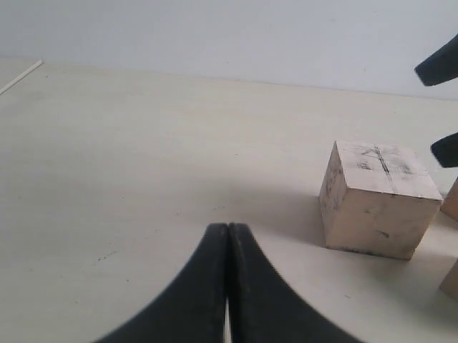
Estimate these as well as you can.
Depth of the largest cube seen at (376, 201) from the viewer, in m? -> 0.30
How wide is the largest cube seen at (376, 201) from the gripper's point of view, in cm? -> 11
